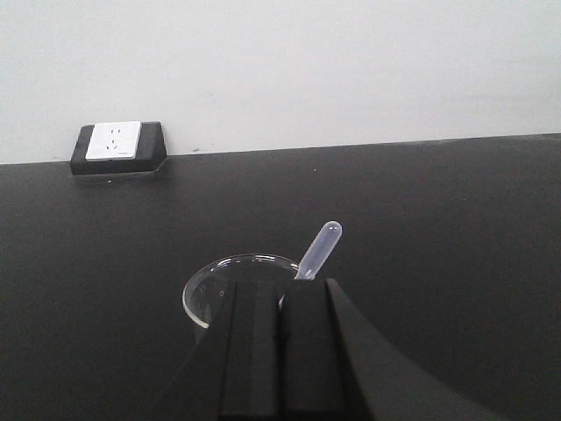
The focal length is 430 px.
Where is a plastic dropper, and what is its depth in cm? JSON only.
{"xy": [317, 249], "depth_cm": 23.8}
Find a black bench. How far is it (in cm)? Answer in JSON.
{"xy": [437, 228], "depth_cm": 50.4}
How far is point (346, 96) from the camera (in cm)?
79.9
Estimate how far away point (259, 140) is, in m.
0.835
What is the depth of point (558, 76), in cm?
78.5
